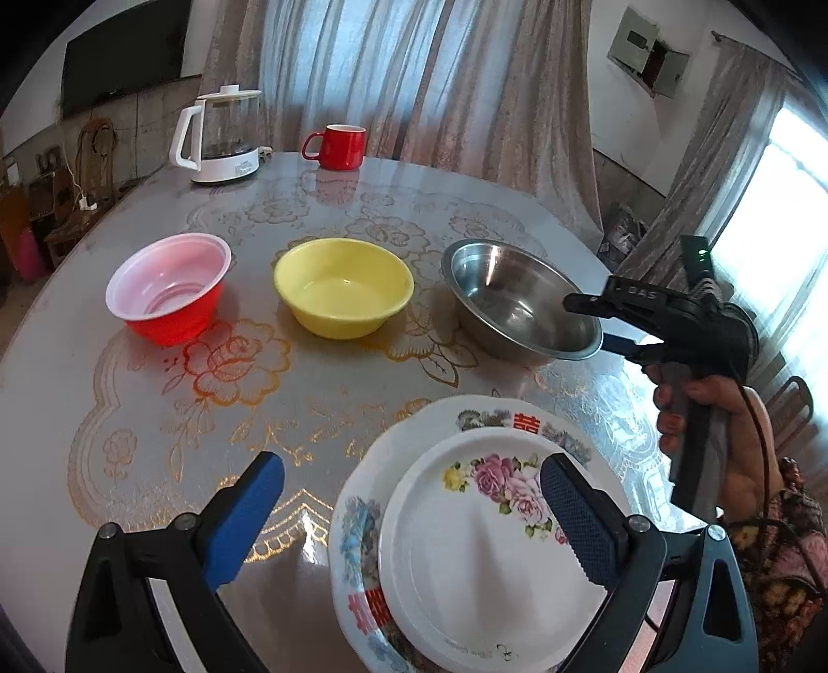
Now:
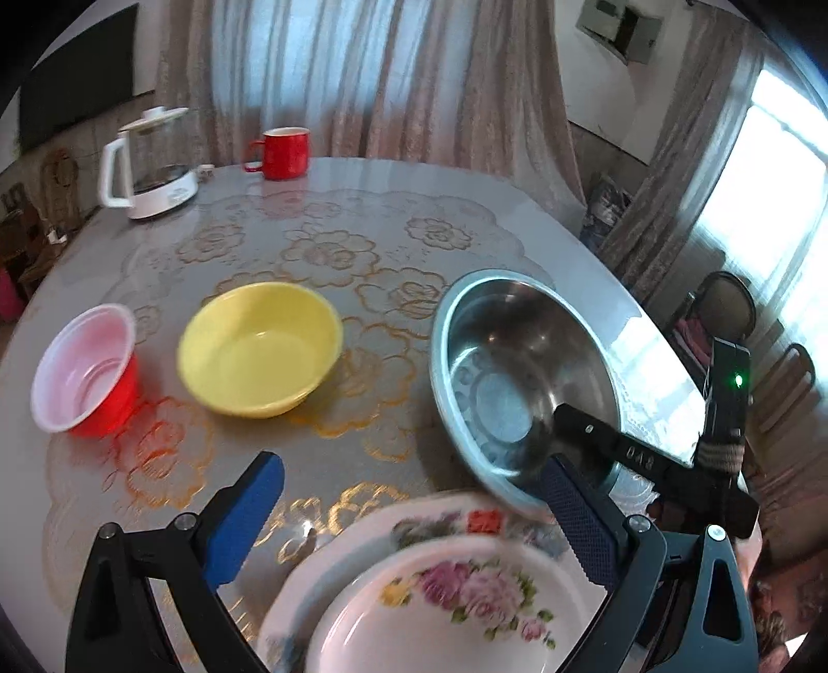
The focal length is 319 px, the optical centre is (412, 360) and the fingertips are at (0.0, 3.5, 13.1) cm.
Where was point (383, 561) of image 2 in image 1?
[448, 440]
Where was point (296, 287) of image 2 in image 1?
[373, 245]
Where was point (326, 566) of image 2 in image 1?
[401, 440]
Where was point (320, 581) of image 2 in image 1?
[398, 450]
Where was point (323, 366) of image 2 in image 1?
[398, 301]
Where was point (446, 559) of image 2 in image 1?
[496, 453]
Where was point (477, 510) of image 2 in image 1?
[521, 414]
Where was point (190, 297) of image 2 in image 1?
[262, 249]
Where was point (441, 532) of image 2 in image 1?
[494, 424]
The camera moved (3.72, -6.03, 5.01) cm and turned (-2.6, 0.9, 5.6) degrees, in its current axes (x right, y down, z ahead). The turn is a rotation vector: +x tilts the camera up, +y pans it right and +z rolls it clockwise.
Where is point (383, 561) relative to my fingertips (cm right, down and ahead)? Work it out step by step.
In image 1: (448, 440)
Lens distortion: too large to triangulate
Depth ≈ 12.7 cm
Right of the camera ≈ -1.3 cm
Down from the camera ≈ 9.4 cm
From the fingertips = (right, down, depth) - fingertips = (-1.3, 9.4, 12.7) - (0.0, 3.5, 13.1) = (-1.3, 5.9, -0.4) cm
If I closed now, would that point be between the fingertips? no
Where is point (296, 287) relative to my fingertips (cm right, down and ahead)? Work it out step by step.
In image 1: (373, 245)
Lens distortion: too large to triangulate
Depth ≈ 22.7 cm
Right of the camera ≈ -8.8 cm
Down from the camera ≈ -5.6 cm
From the fingertips = (right, down, depth) - fingertips = (-8.8, -5.6, 22.7) - (0.0, 3.5, 13.1) = (-8.8, -9.1, 9.6) cm
If I closed now, would that point be between the fingertips? no
